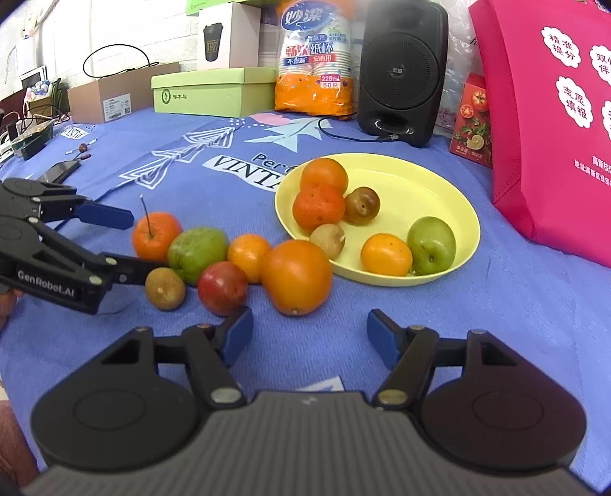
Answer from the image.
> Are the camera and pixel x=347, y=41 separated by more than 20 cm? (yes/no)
yes
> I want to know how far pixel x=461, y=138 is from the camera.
34.7 cm, roughly.
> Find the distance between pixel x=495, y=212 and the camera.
Somewhere near 25.7 cm.
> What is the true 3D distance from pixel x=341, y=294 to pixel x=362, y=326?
It comes to 2.8 cm.
